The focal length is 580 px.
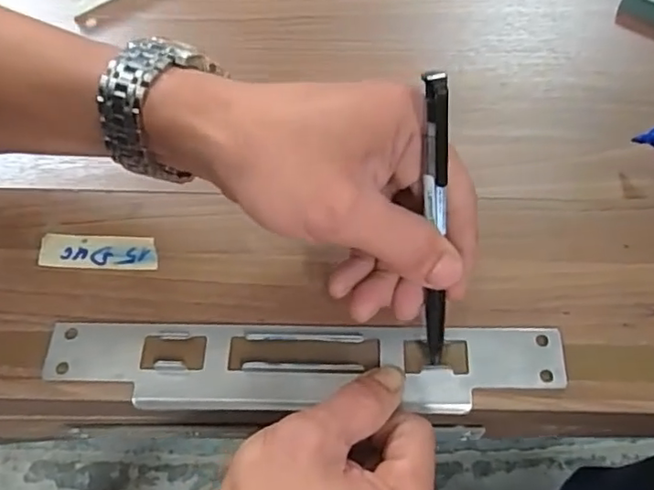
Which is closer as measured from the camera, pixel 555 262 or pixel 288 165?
pixel 288 165

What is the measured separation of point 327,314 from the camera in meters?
0.30

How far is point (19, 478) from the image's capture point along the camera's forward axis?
1185 mm

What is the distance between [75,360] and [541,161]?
12.17 inches

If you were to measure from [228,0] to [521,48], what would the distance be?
24.1cm

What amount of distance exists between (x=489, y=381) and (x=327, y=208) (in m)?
0.13

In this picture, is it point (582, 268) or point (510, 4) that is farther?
point (510, 4)

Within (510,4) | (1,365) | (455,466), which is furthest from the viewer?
(455,466)

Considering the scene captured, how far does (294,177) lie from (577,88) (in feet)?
0.97

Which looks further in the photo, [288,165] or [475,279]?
[475,279]

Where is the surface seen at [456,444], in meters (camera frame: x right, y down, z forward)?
(0.263, 0.405, 1.170)

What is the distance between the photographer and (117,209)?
0.34 m

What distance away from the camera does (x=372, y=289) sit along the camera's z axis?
0.27 meters

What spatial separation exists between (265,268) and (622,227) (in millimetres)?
200

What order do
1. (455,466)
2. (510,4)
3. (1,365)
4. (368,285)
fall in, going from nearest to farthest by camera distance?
(368,285), (1,365), (510,4), (455,466)

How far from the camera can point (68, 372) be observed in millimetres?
294

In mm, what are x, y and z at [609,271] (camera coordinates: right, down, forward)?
(152, 14, 308)

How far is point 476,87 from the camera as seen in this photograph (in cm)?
42.6

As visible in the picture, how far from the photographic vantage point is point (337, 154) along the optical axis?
22.1 cm

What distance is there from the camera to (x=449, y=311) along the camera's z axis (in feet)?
0.98

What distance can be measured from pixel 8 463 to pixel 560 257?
48.94 inches

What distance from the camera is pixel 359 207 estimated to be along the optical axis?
8.75 inches

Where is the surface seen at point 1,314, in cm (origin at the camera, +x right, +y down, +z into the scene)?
(-17.0, 3.7, 31.2)
